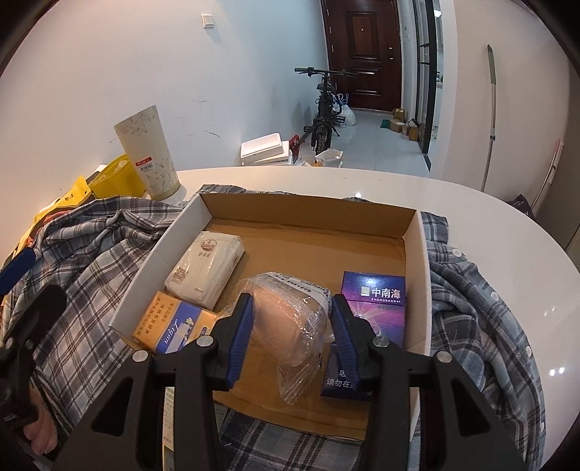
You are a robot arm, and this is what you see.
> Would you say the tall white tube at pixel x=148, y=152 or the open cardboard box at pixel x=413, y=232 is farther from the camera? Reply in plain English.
From the camera's viewpoint, the farther of the tall white tube at pixel x=148, y=152 and the open cardboard box at pixel x=413, y=232 is the tall white tube.
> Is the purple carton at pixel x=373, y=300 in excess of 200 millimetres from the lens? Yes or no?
no
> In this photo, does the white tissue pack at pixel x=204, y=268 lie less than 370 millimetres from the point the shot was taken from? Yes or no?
yes
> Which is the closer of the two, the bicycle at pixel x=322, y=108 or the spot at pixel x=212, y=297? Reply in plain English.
Between the bicycle at pixel x=322, y=108 and the spot at pixel x=212, y=297, the one that comes first in depth is the spot at pixel x=212, y=297.
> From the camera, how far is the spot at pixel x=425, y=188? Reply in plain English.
In this image, the depth of the spot at pixel x=425, y=188 is roughly 291 millimetres.
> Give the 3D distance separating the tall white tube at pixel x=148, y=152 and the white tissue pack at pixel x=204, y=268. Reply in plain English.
The straight-line distance between the tall white tube at pixel x=148, y=152 and the white tissue pack at pixel x=204, y=268 is 253 millimetres.
